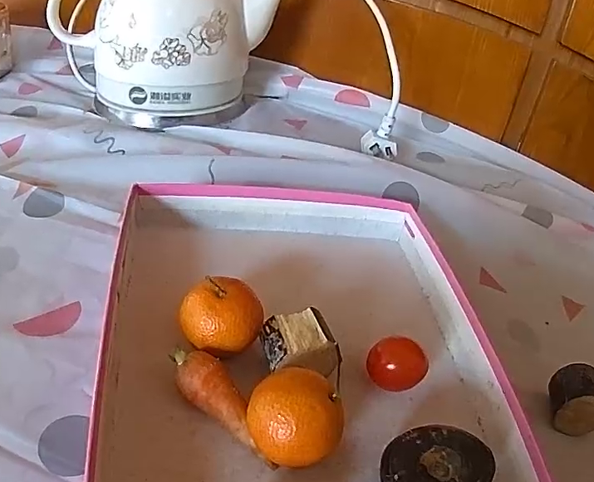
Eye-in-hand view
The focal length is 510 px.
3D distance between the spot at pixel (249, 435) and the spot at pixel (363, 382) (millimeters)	73
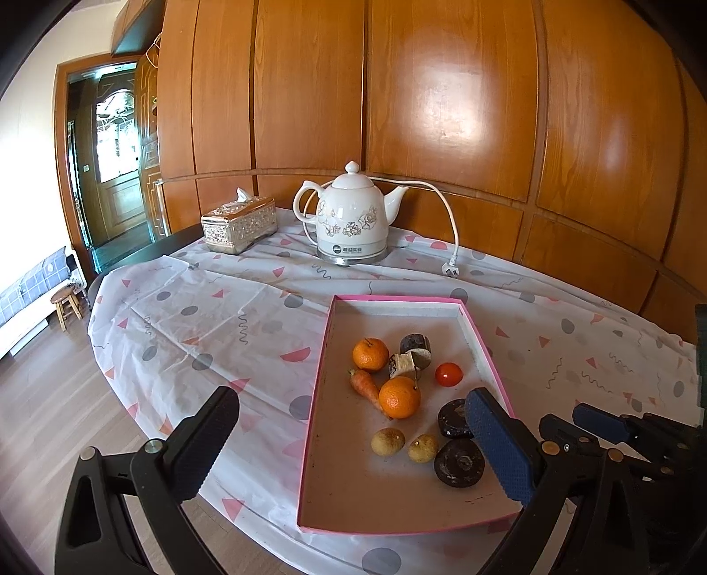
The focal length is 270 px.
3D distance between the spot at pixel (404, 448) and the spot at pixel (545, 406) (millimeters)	191
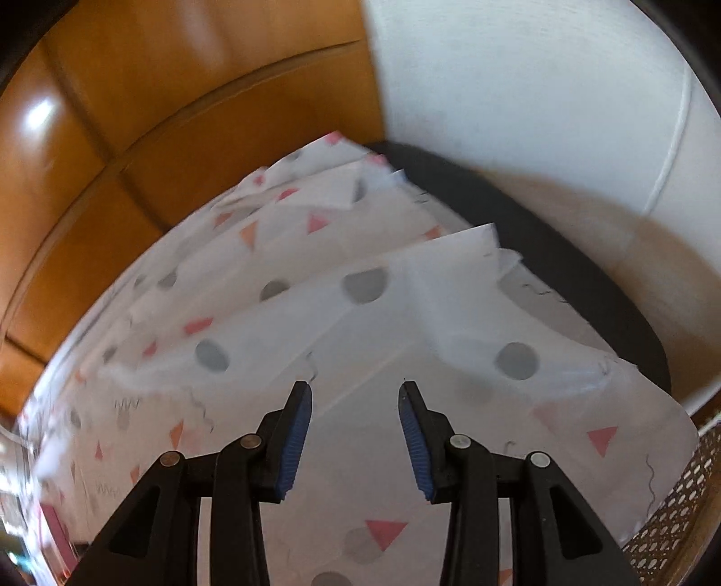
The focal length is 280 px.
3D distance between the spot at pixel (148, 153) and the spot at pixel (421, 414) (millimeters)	392
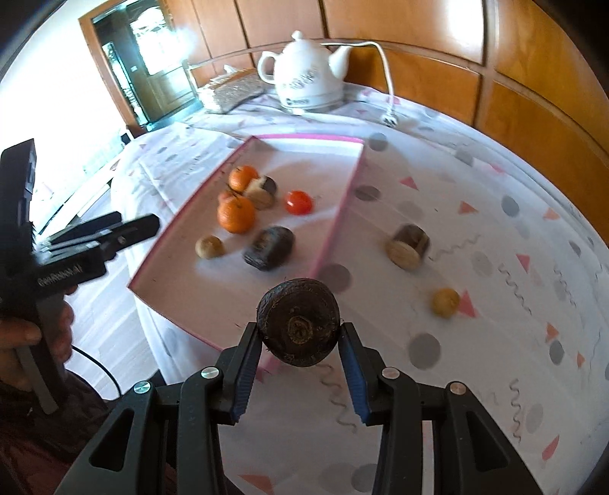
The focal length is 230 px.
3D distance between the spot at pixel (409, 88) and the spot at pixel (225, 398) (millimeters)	558
